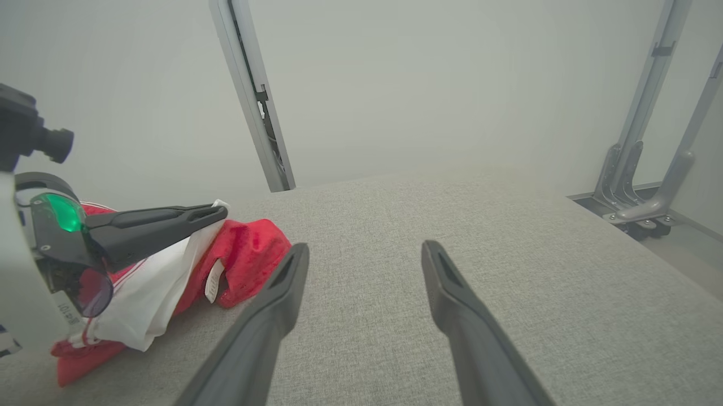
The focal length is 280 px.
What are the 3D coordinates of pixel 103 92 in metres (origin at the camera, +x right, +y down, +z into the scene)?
(-0.551, -0.284, 0.574)

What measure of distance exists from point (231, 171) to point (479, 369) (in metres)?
0.752

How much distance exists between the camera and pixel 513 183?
39.0 centimetres

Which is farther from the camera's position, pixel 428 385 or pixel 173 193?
pixel 173 193

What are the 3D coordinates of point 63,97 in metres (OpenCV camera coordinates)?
(-0.639, -0.274, 0.566)

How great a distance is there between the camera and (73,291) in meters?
0.139

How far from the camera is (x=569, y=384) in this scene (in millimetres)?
165

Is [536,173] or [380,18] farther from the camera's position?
[536,173]

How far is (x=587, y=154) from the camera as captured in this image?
2.534ft

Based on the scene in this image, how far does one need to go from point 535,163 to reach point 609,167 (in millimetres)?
234

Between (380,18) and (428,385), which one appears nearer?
(428,385)

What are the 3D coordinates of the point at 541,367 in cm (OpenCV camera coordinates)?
(11.5, 9.2, 17.5)

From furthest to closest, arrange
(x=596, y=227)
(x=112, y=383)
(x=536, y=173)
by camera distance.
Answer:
(x=536, y=173) > (x=596, y=227) > (x=112, y=383)

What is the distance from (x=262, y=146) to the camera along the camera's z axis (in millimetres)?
685

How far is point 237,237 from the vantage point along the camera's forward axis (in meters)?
0.244

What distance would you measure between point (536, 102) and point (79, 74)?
1029 millimetres

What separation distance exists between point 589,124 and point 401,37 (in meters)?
0.556

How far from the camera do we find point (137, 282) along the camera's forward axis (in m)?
0.199

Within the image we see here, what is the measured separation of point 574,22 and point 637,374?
29.62 inches

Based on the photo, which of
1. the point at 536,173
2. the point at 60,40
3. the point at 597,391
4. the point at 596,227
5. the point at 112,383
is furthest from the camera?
the point at 536,173

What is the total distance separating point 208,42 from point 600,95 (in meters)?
0.926

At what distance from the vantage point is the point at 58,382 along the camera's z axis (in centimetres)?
19.0

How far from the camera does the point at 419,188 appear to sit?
1.321ft
